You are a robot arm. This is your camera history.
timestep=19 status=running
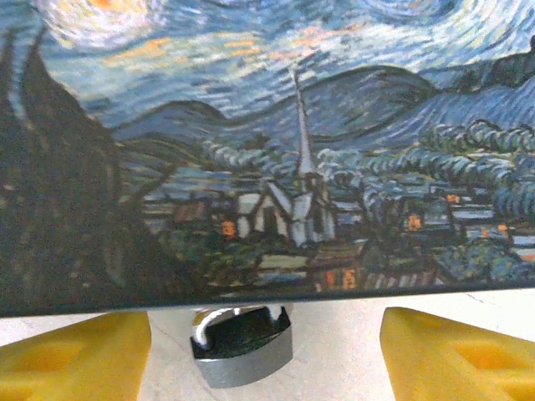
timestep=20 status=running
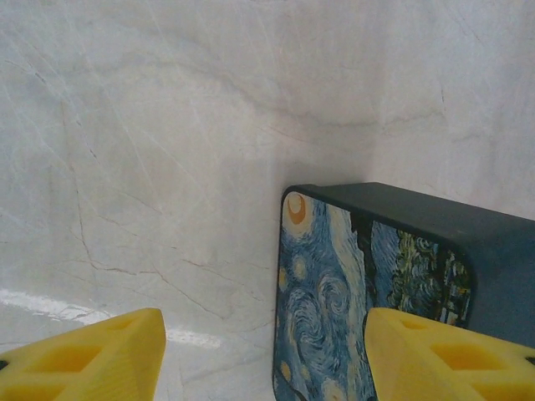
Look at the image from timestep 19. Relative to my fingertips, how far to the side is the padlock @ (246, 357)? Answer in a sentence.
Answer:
Measured sideways from the fingers, the position of the padlock @ (246, 357) is 0.006 meters left.
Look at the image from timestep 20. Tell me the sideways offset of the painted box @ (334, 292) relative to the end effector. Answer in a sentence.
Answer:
Laterally, the painted box @ (334, 292) lies away from the gripper tips by 0.039 meters right.
